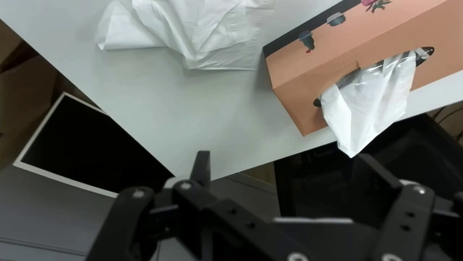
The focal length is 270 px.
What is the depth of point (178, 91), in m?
0.52
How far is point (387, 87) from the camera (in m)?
0.36
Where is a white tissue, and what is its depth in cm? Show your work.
Pixel: (362, 107)
Opposite edges: (330, 127), (411, 83)
Apparent span = sqrt((411 - 330)^2 + (127 - 83)^2) = 92 px
True span ≈ 12.7 cm
Distance from the camera = focal length * true span / apparent span = 270 * 12.7 / 92 = 37.3 cm
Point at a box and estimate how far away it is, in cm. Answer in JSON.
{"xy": [365, 30], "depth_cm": 33.7}
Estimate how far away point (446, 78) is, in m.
0.52
